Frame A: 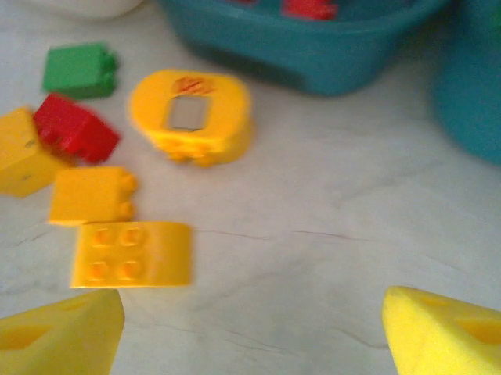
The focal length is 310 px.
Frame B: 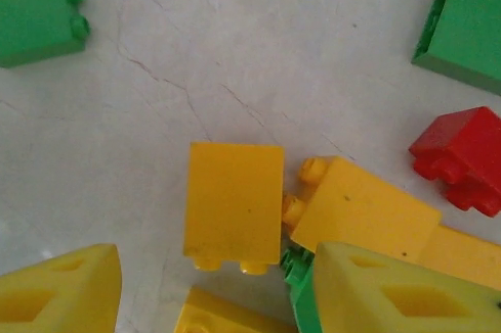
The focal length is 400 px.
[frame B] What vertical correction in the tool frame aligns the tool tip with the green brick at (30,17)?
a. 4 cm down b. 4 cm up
b
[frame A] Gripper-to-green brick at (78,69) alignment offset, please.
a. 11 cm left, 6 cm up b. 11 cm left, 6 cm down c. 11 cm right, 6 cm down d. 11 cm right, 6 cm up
a
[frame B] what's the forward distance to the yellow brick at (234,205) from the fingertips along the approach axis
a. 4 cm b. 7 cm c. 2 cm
a
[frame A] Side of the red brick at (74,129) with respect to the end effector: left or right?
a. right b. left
b
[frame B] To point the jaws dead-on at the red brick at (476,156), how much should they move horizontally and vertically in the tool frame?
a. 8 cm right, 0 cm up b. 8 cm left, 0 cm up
a
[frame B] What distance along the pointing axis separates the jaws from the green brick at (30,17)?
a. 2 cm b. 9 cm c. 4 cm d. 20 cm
b
